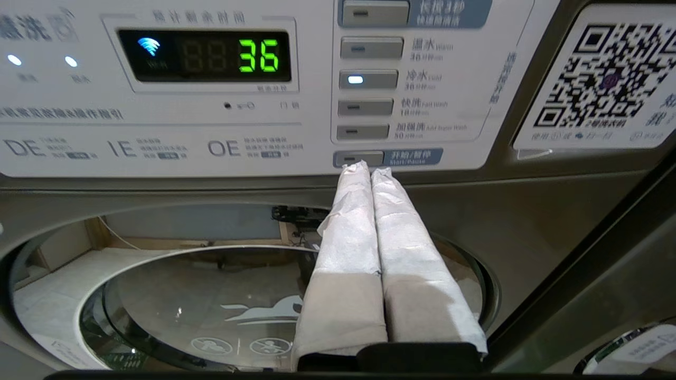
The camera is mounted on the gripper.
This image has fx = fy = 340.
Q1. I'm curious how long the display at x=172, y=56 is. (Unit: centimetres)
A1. 7

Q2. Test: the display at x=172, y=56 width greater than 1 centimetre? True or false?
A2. True

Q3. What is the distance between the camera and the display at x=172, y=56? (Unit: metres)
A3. 0.15

